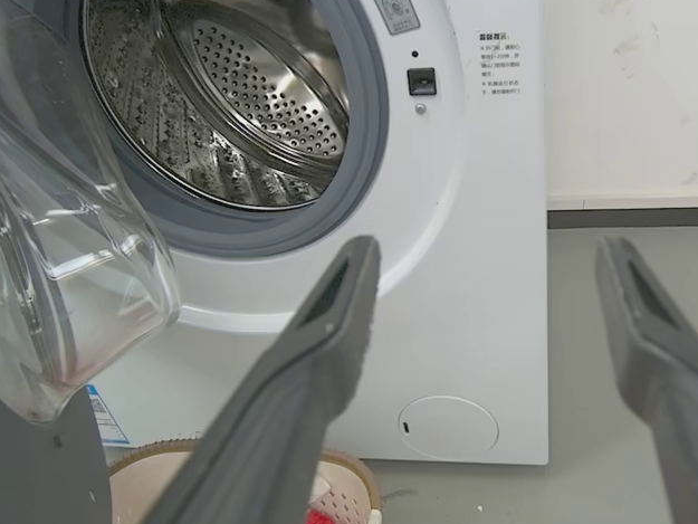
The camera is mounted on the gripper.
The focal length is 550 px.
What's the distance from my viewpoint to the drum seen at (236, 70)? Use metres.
Roughly 0.888 metres.
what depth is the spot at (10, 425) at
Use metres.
Depth: 0.268 metres.
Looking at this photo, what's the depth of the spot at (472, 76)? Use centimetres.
Depth: 40.2 centimetres.
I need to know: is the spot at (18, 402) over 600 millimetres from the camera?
no
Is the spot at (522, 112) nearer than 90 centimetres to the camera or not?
yes
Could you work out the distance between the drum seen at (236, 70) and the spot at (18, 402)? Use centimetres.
The distance is about 70.8 centimetres.
